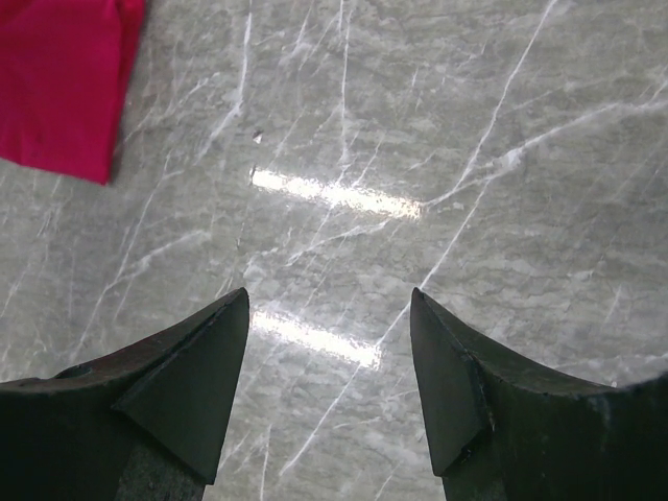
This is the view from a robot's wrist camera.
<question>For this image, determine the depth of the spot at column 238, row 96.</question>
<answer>~41.1 cm</answer>
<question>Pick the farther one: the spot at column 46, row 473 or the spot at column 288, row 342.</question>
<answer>The spot at column 288, row 342</answer>
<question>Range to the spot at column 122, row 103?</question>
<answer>~45.8 cm</answer>
